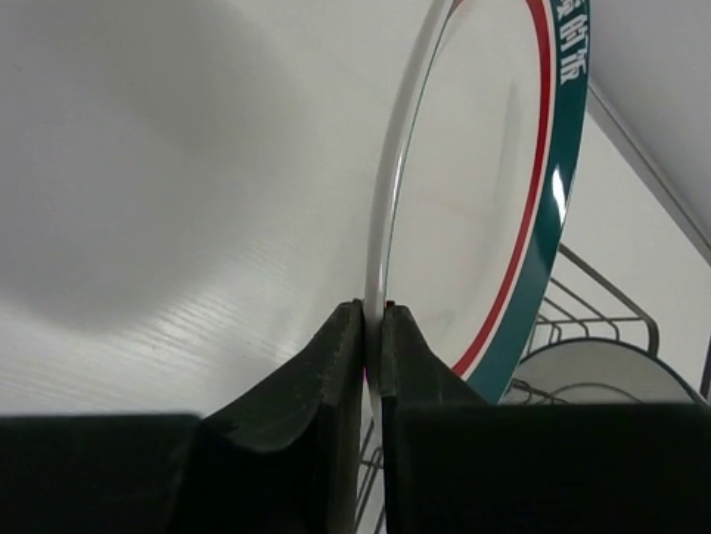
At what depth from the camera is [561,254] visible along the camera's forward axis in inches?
23.69

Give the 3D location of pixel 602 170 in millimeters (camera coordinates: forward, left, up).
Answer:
(651, -289, 113)

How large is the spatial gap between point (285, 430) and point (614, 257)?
0.69 metres

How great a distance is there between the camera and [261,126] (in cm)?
38.3

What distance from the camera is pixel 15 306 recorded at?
30.8 centimetres

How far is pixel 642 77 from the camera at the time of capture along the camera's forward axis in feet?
2.10

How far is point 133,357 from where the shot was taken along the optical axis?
13.61 inches

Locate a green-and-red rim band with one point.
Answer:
(567, 129)

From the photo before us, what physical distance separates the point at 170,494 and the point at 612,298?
71.9cm

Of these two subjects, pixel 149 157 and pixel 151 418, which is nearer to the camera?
pixel 151 418

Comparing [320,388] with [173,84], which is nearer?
[320,388]

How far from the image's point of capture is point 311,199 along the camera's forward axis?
0.41m

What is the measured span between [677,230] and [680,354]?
0.18 meters

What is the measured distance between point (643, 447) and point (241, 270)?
1.188ft

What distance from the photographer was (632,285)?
0.70 m

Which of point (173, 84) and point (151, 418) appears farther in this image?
point (173, 84)

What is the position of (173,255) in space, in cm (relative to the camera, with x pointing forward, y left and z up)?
(35.3, 10.8, 0.7)

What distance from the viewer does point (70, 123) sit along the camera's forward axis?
0.31 m
